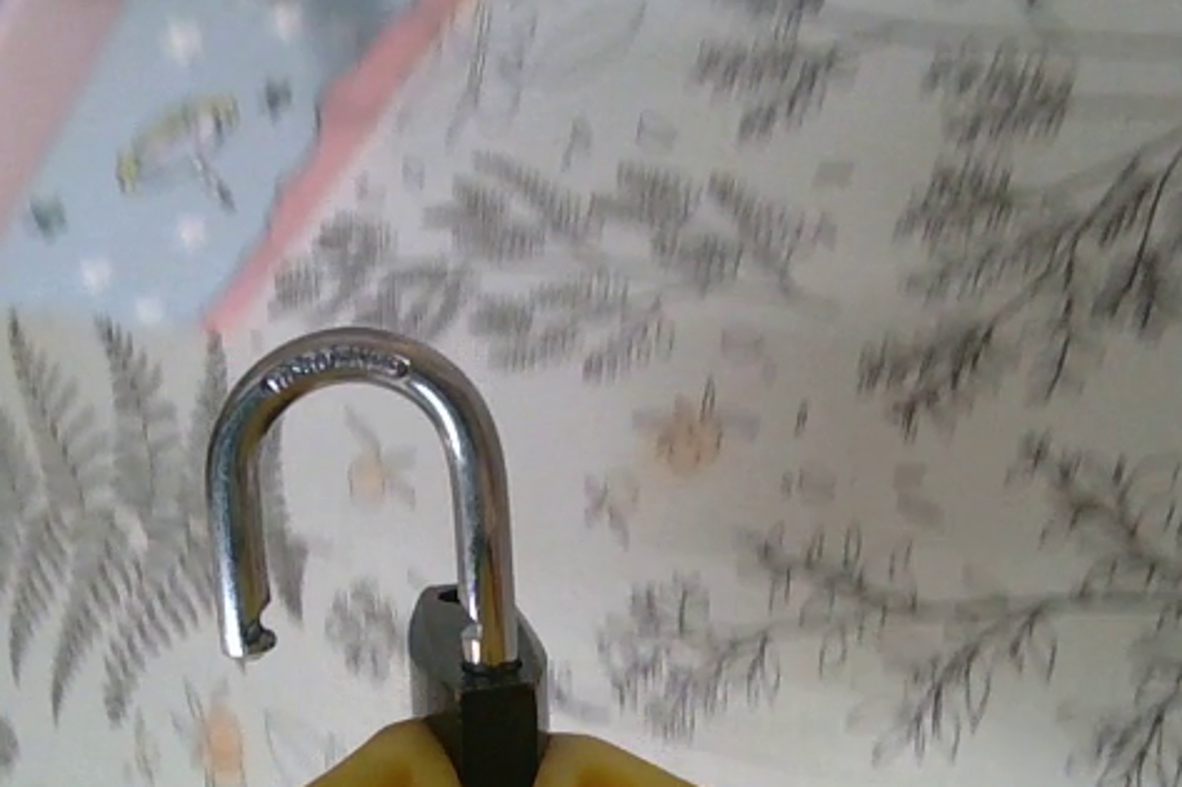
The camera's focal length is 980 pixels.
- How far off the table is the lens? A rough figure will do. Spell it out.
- one hundred forty-five millimetres
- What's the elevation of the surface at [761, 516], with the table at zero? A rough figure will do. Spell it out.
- zero millimetres
